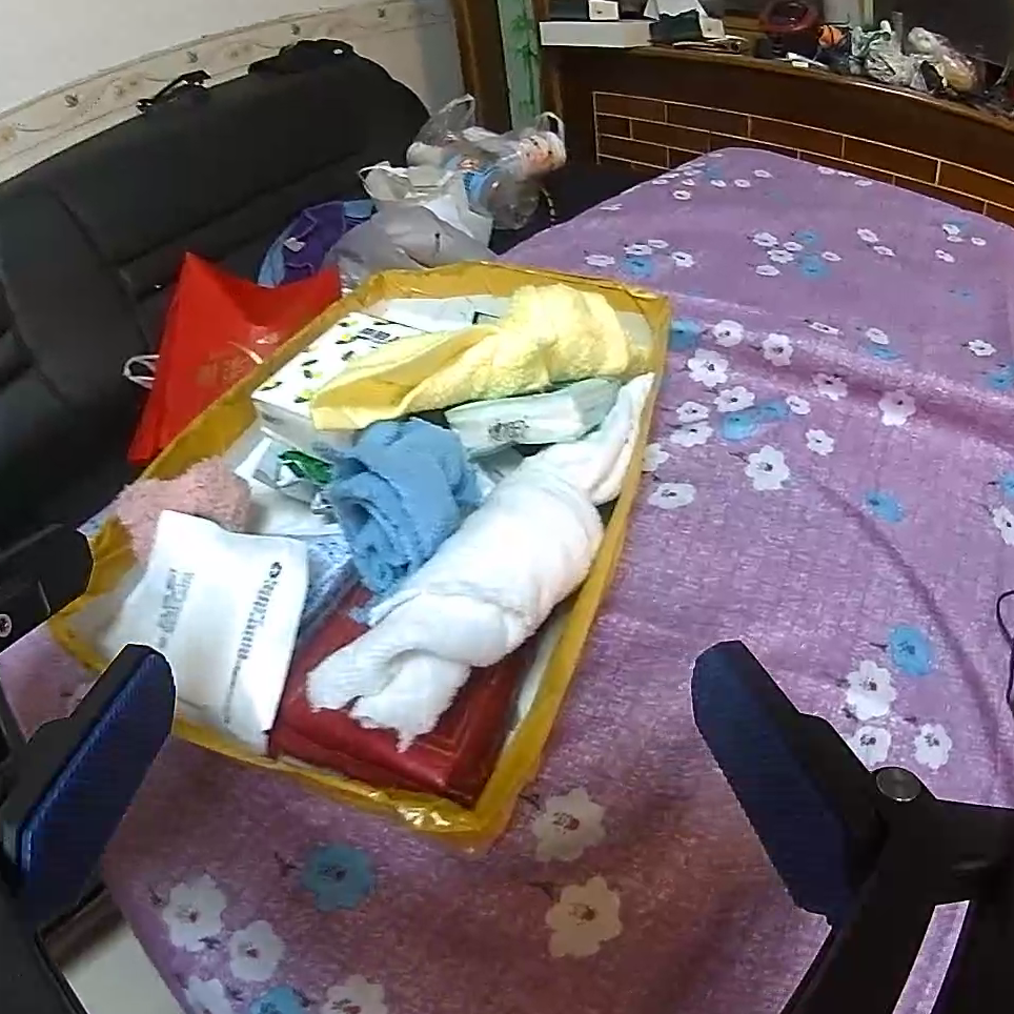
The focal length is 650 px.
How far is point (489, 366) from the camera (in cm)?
26.3
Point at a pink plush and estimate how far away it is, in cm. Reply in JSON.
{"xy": [208, 490], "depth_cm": 25.5}
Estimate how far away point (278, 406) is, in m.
0.257
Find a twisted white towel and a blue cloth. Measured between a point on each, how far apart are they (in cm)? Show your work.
Twisted white towel: pixel (524, 548), depth ≈ 18.0 cm
Blue cloth: pixel (401, 490), depth ≈ 18.8 cm
Offset across the image ≈ 3.8 cm
Depth offset = 18.8 - 18.0 = 0.8 cm
Total distance = √(offset across the image² + depth offset²) = √(3.8² + 0.8²) = 3.9 cm
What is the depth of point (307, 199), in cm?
120.2
